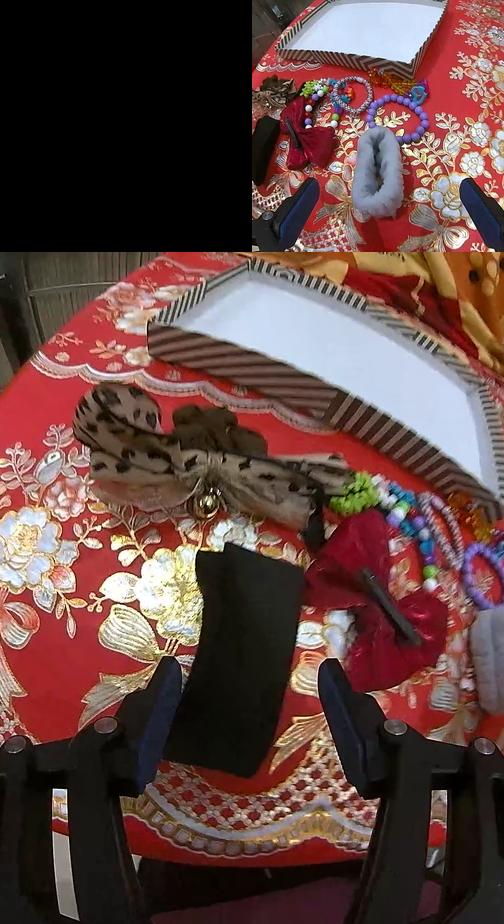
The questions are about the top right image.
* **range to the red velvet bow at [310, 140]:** 18.8 centimeters
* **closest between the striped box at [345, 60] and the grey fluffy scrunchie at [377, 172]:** the grey fluffy scrunchie
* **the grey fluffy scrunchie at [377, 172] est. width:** 4.1 centimeters
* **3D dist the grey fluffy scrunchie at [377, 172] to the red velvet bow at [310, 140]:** 9.7 centimeters
